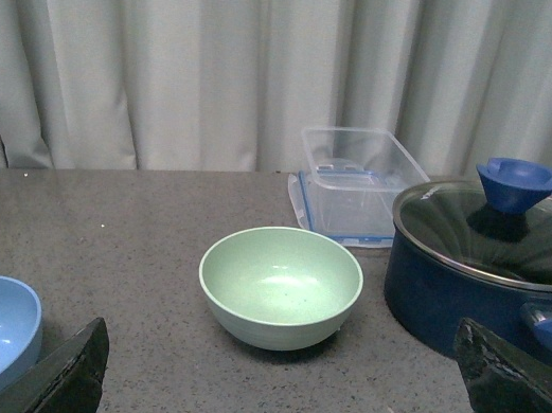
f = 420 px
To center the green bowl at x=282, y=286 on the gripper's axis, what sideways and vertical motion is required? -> 3.4 centimetres right / 18.4 centimetres down
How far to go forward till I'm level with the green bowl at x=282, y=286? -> 25.9 centimetres
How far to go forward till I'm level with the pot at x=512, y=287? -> 15.9 centimetres
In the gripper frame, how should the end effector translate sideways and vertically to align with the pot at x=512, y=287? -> 18.2 centimetres right / 10.9 centimetres down
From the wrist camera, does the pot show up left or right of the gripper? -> right
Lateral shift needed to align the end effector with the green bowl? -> 3.4 centimetres right
